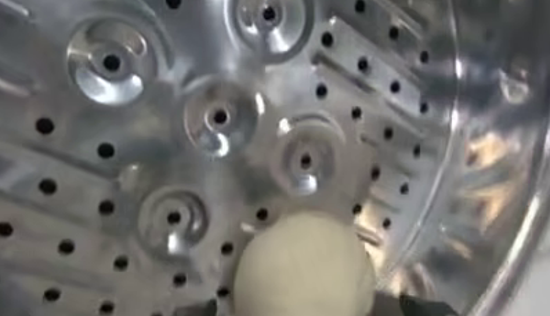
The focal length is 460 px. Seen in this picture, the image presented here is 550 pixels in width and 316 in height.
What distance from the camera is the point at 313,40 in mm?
224

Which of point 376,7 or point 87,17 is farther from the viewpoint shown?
point 376,7

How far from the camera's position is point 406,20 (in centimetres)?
24.5

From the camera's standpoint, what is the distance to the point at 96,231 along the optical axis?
0.20 m

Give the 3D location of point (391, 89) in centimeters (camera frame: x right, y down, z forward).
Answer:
(6.3, -3.7, 24.9)

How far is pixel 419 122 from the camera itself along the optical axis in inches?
10.24

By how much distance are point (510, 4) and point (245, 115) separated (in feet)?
0.45

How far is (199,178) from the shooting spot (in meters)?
0.21

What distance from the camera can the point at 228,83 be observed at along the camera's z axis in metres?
0.21

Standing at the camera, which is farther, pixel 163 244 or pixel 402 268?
pixel 402 268

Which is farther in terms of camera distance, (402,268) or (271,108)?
(402,268)

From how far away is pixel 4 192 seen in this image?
0.607ft

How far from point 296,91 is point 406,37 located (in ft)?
0.23

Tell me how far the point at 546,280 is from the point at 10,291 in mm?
562

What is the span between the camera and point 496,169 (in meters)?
0.24

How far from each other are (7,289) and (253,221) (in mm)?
112

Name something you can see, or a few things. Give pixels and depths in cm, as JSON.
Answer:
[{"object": "baozi", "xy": [301, 279], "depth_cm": 22.5}]

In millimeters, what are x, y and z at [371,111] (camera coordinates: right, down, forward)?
(52, -25, 246)
